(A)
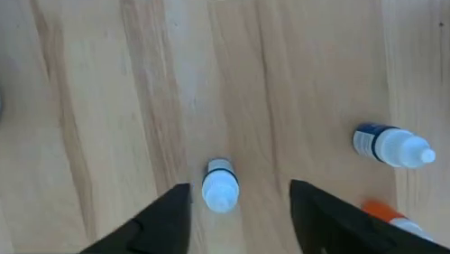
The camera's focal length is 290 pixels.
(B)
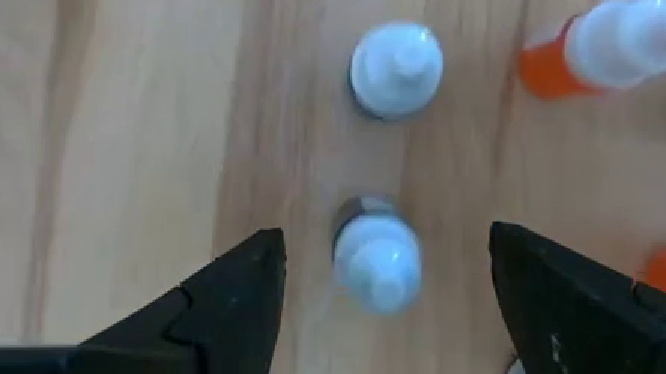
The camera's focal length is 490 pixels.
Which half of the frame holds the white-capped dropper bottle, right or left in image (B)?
right
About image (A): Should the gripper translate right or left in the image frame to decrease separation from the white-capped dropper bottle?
right
